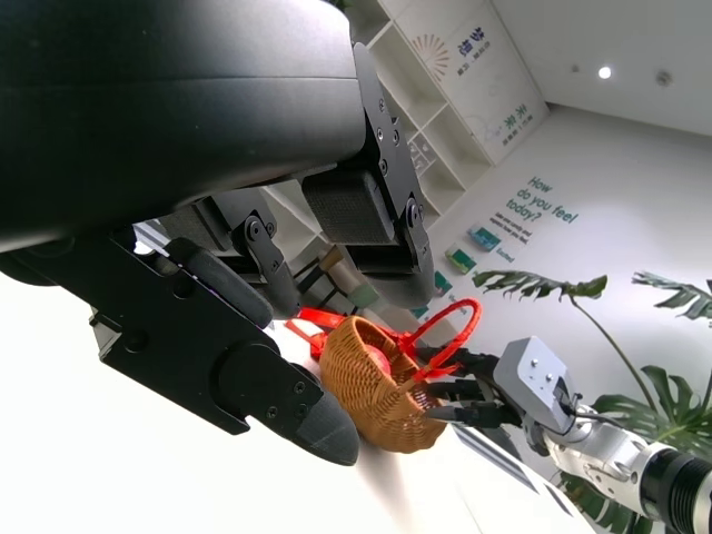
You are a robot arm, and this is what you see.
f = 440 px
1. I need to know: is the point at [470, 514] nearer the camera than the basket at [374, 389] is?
nope
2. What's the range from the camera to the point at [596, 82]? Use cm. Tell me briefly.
Along the camera's viewing axis, the point at [596, 82] is 324.8 cm out.
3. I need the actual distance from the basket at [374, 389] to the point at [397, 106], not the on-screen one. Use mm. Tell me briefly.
The basket at [374, 389] and the point at [397, 106] sit about 3785 mm from each other.
